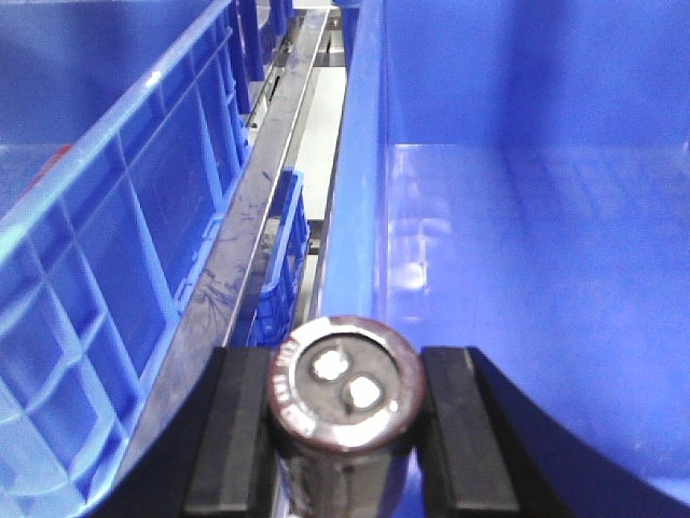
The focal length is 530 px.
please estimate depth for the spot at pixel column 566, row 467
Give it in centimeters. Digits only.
7.2

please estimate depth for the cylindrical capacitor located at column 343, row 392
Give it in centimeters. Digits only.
9.2

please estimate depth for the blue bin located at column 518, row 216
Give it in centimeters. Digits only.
46.4

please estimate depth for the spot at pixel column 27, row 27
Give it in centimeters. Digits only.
51.8

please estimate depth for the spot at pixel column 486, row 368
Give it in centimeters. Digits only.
10.4

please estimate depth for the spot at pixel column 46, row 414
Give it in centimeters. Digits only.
24.7

